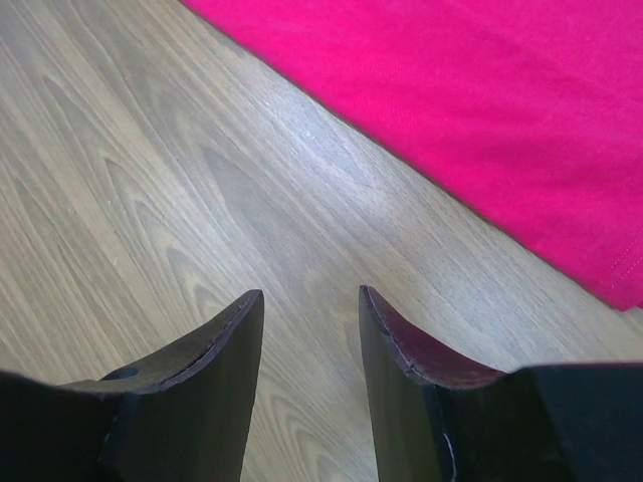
0.12 m: is pixel (58,310) farther than that from the camera? True or false?

True

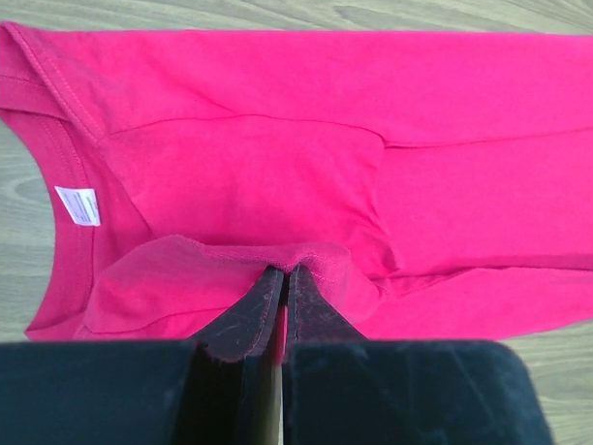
0.04 m: is pixel (243,395) farther than that from the camera? True or false?

True

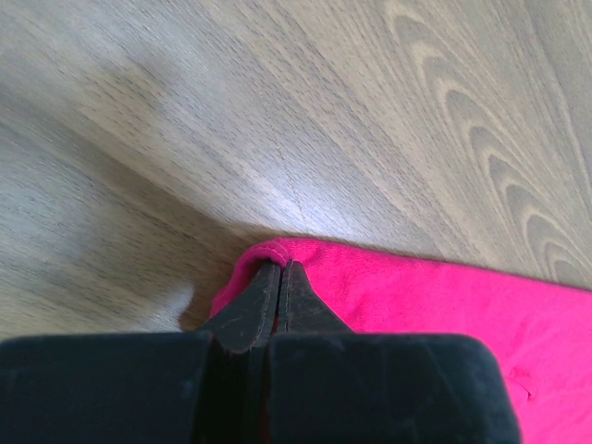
0.1 m: is pixel (556,229) farther than that from the camera? True or false?

True

